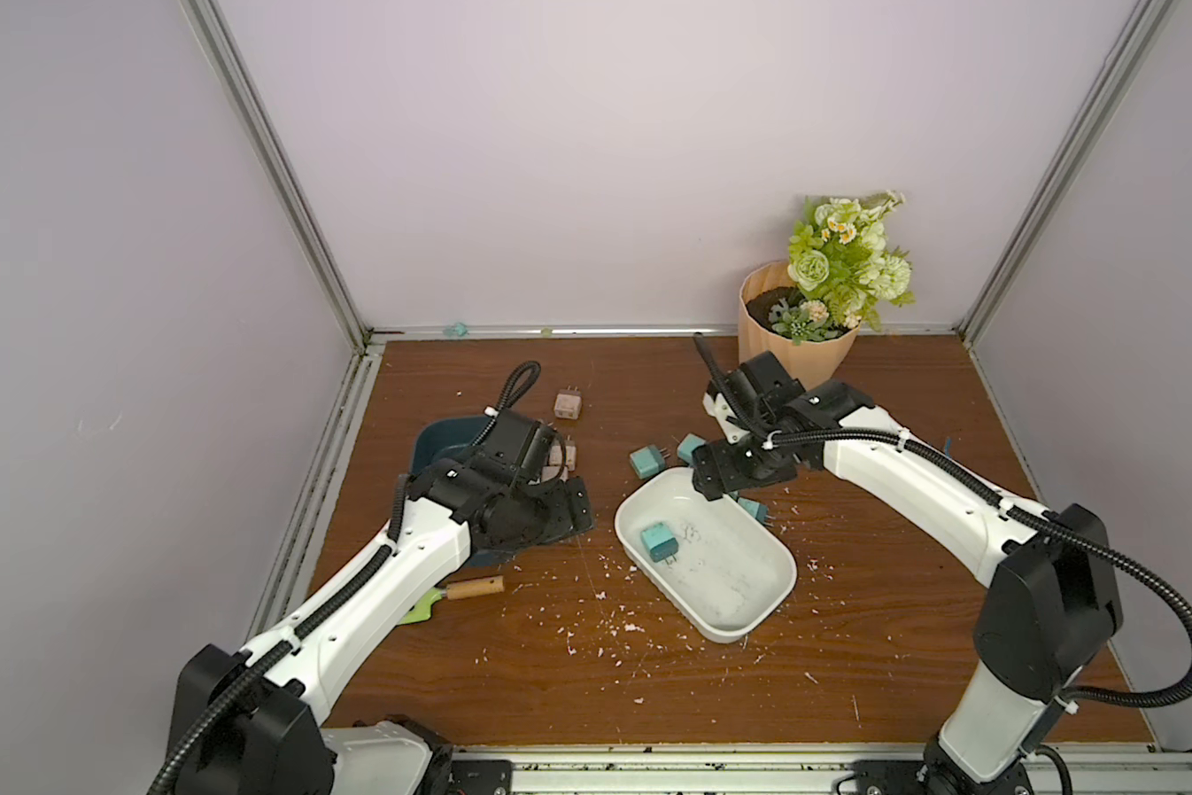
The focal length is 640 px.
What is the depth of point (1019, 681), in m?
0.489
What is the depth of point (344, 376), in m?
1.244
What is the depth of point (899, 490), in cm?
54.8
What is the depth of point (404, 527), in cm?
53.2
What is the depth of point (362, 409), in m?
1.143
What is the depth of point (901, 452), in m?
0.555
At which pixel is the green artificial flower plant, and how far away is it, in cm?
(843, 270), 93.4 cm
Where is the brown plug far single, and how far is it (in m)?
(567, 402), 1.100 m
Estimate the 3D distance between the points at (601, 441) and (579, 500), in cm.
33.4
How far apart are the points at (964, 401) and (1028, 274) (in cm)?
24.1
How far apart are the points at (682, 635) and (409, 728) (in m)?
0.361
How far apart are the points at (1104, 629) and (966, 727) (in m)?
0.192
